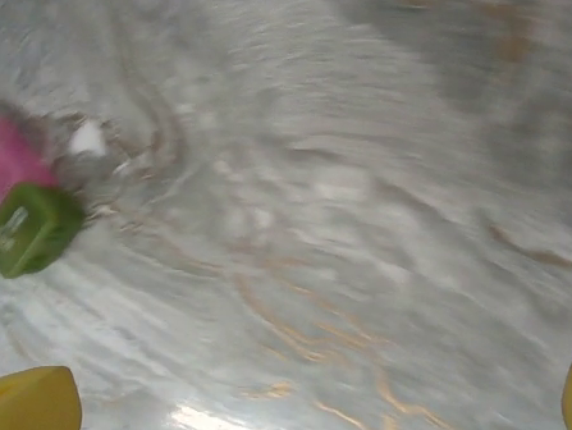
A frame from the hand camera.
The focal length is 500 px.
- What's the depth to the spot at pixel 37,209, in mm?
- Close to 232 mm.
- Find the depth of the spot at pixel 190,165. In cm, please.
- The spot at pixel 190,165 sits about 23.0 cm away.
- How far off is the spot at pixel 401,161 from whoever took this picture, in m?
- That's 0.194 m.
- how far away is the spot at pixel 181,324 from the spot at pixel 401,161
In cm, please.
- Looks like 12.1 cm.
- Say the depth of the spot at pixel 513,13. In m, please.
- Its depth is about 0.179 m.
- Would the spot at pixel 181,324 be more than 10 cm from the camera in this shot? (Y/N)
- Y
